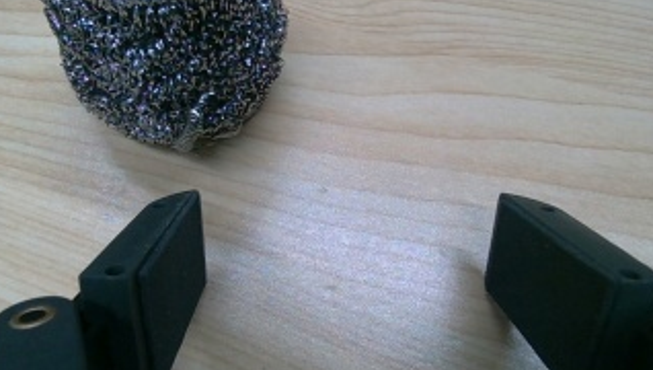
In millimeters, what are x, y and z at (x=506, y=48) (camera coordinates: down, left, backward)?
(-44, -58, -149)

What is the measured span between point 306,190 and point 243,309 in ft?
0.12

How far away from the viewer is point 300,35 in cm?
14.7

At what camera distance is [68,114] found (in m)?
0.13

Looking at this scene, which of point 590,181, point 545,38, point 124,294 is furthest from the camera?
point 545,38

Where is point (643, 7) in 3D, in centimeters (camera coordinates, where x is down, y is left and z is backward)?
(-6.1, -11.0, -16.2)

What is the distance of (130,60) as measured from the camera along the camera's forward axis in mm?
93

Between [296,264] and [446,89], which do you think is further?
[446,89]

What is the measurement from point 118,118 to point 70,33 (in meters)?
0.02

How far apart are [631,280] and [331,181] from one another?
0.07 m

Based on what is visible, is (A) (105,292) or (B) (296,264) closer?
(A) (105,292)

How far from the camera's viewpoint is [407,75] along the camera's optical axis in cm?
14.0

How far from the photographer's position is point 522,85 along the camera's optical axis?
14.1 cm

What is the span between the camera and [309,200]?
0.382 feet

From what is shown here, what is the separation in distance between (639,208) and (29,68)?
18.0cm

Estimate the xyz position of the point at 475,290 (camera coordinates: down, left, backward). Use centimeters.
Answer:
(2.5, -3.5, -10.6)

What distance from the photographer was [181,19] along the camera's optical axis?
0.294 feet

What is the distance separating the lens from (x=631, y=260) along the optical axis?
0.221 feet

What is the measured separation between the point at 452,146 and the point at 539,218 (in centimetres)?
5.0

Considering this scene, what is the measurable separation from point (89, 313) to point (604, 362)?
76mm

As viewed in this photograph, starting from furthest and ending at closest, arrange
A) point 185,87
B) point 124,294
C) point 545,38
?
point 545,38, point 185,87, point 124,294

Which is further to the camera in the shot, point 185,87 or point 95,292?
point 185,87

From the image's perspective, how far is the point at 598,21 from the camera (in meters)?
0.16
